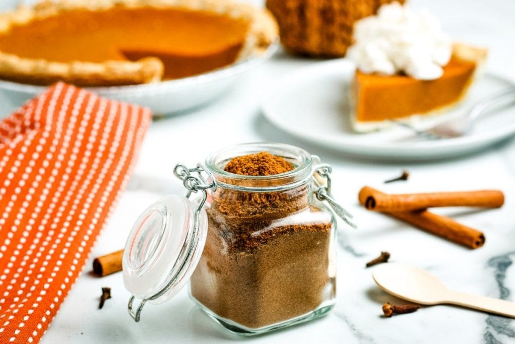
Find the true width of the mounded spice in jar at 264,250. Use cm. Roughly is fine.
5 cm
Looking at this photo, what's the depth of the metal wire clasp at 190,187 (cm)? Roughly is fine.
36 cm
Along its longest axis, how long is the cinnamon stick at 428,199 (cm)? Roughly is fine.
7 cm
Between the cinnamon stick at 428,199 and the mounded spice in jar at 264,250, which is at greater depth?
the cinnamon stick
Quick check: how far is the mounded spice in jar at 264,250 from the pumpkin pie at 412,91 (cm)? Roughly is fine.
25 cm
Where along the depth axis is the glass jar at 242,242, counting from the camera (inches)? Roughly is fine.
13 in
